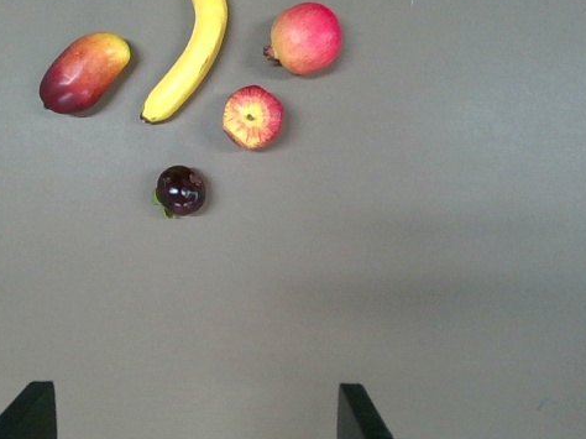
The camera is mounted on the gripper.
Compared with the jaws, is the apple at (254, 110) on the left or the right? right
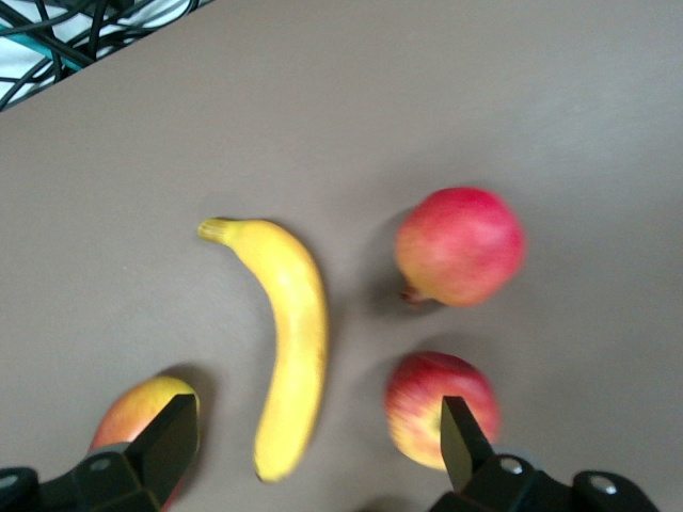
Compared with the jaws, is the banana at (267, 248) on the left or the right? left
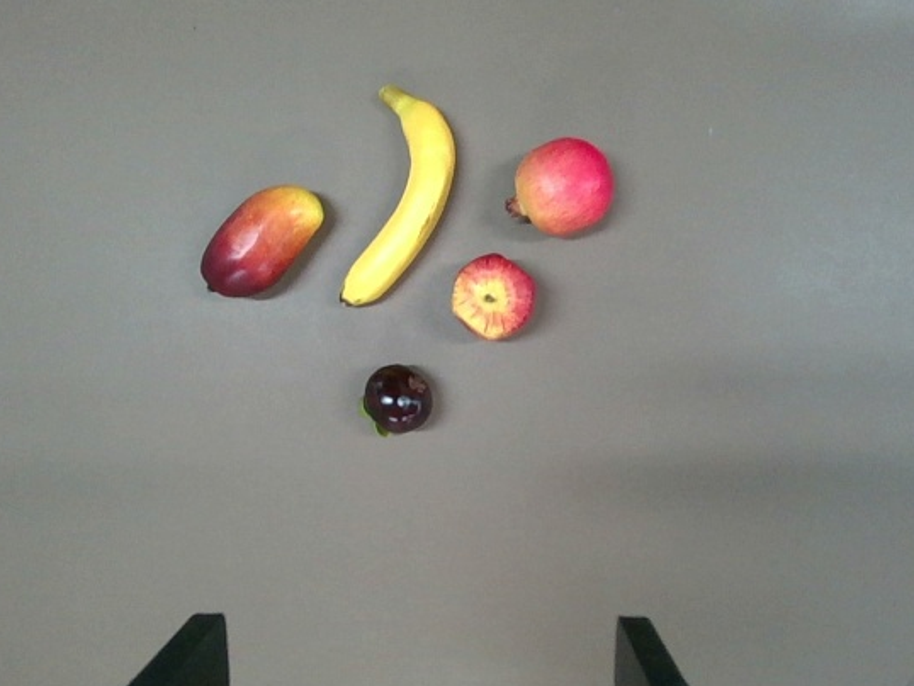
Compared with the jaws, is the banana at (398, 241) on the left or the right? left
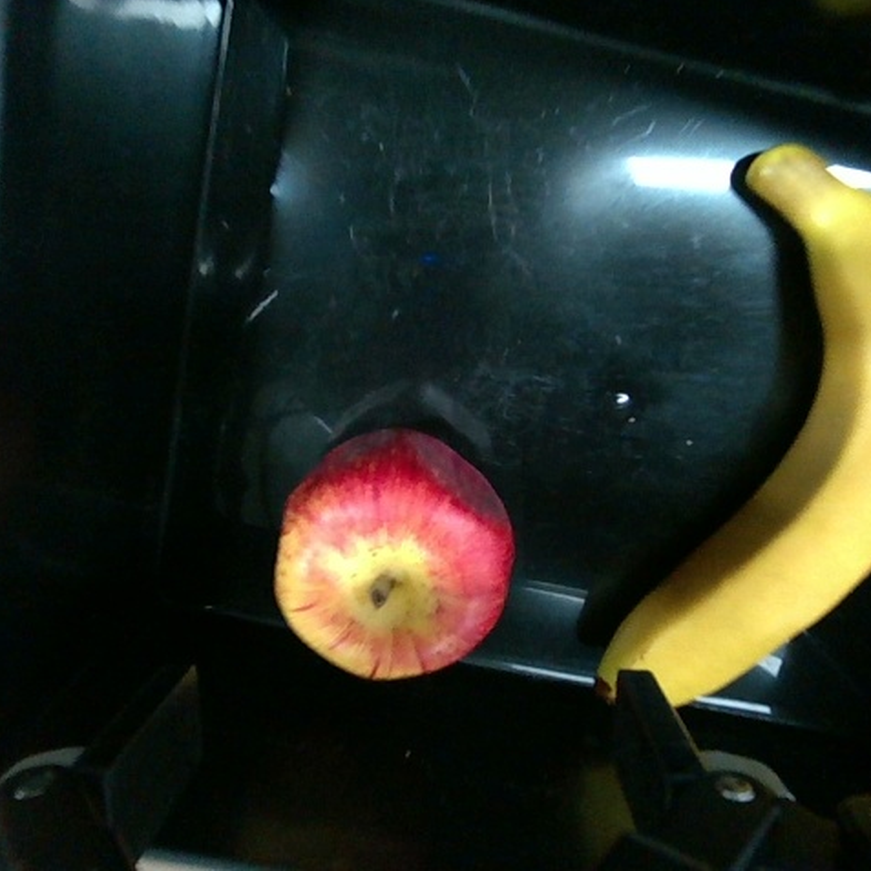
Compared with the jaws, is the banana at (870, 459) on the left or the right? right
